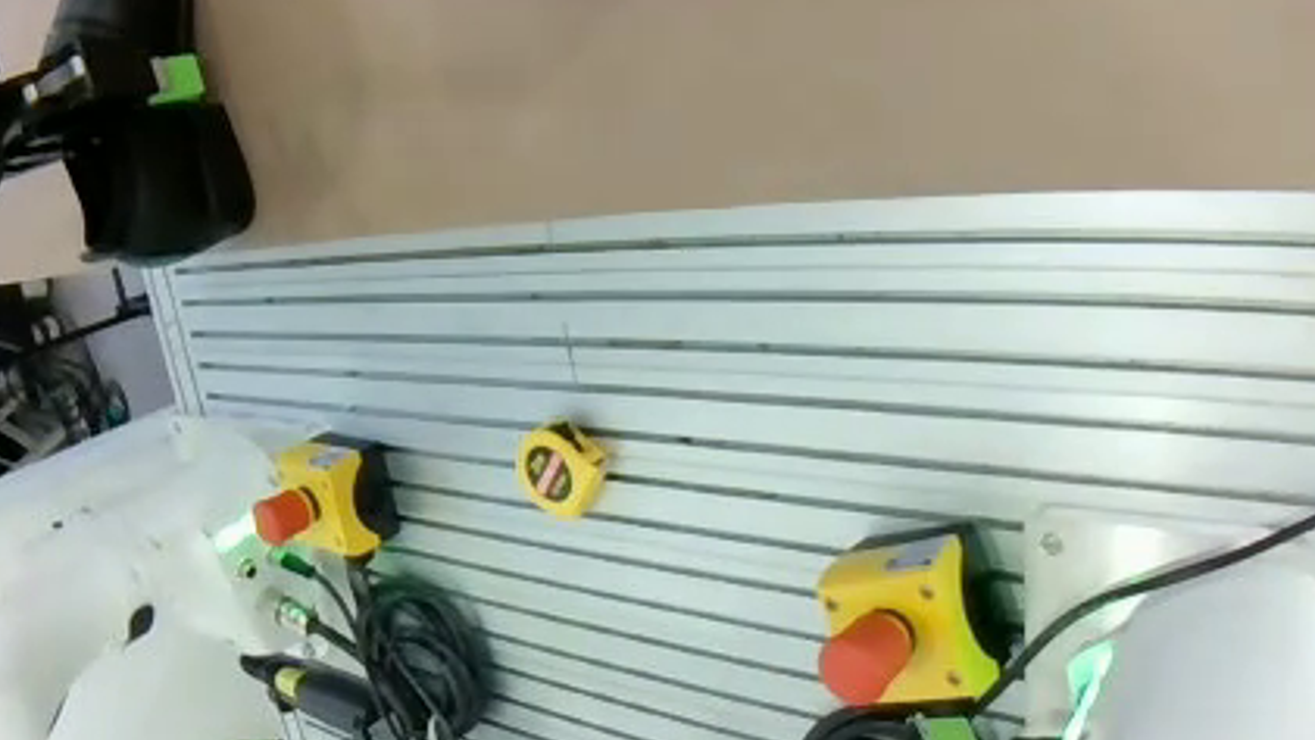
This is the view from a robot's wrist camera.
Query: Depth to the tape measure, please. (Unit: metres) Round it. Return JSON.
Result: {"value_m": 0.73}
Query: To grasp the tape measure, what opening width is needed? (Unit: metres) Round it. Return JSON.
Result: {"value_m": 0.06}
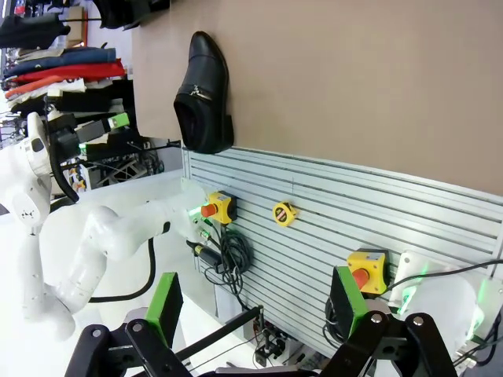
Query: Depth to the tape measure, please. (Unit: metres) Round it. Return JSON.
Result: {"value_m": 0.71}
